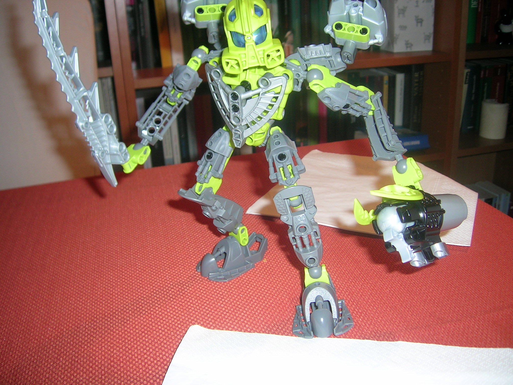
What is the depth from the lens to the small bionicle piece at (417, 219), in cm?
27.8
